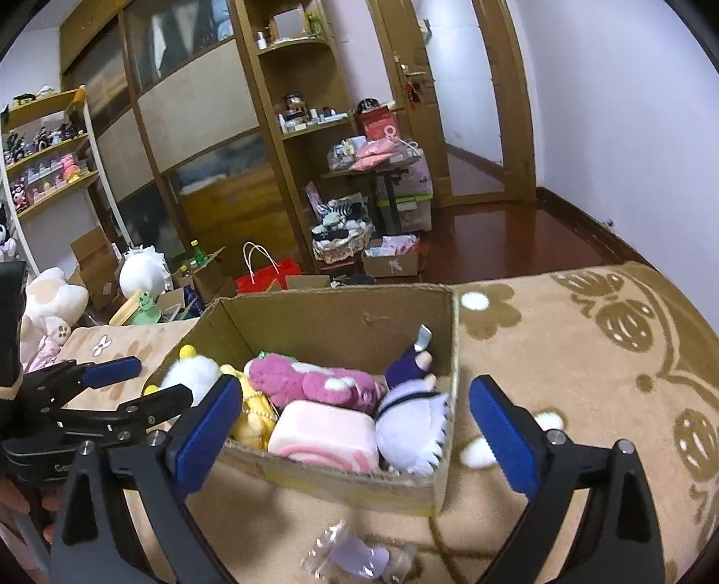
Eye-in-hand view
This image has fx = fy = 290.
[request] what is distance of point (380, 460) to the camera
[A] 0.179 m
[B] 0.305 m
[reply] A
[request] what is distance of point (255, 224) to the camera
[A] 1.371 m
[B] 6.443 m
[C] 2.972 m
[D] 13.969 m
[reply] A
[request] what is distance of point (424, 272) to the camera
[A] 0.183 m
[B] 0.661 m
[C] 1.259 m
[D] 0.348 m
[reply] C
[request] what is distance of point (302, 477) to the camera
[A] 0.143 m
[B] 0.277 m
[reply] A
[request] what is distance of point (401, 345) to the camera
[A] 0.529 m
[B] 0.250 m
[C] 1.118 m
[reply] B
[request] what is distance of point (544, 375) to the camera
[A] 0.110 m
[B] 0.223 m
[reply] B
